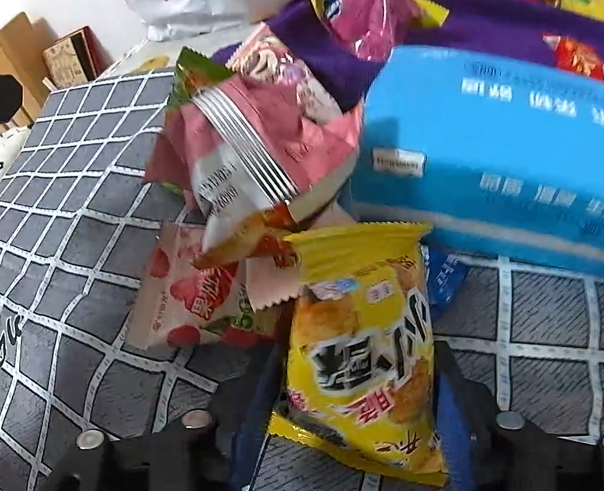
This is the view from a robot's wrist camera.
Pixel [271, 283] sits 0.130 m from the camera.
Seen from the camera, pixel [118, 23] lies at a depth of 0.577 m.
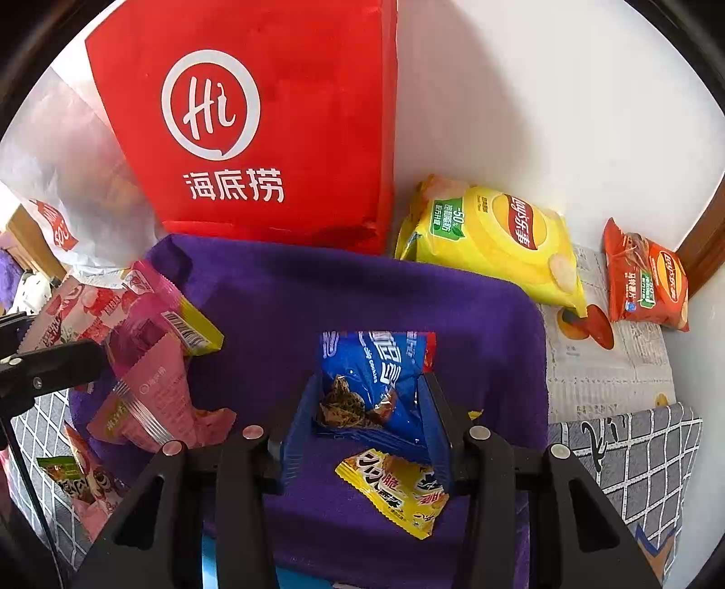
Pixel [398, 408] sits 0.109 m from the camera.
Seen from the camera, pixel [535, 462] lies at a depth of 0.064 m.
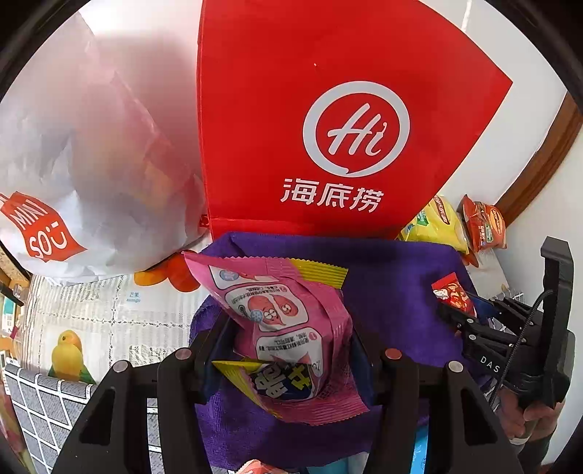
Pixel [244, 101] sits 0.113 m from the camera.
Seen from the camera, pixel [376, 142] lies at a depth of 0.146 m.
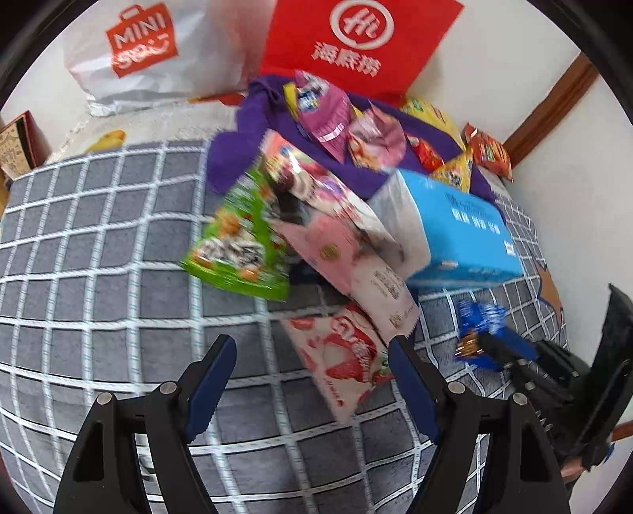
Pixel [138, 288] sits 0.129 m from the camera.
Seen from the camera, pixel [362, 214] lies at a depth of 0.165 m.
